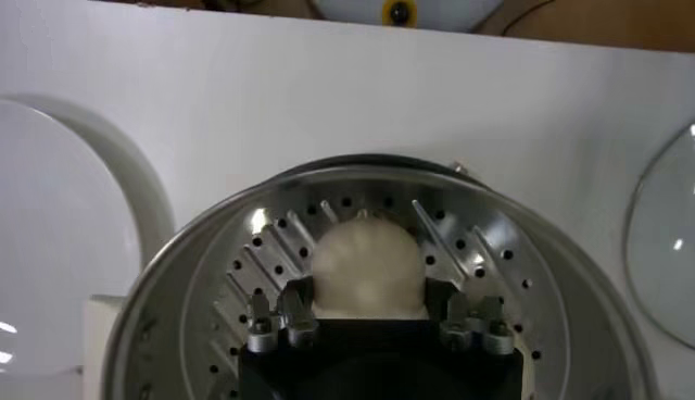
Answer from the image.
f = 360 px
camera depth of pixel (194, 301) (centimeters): 25.7
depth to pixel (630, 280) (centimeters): 38.4
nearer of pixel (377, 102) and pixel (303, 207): pixel (303, 207)
